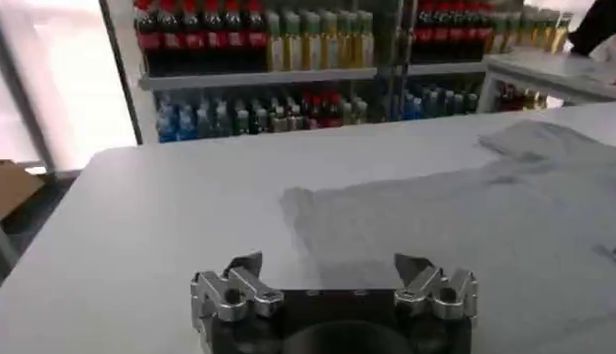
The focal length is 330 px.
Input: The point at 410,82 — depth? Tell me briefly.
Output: The depth is 1.57 metres.
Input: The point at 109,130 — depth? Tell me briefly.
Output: The depth is 1.75 metres.
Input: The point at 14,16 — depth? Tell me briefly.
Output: The depth is 1.44 metres.
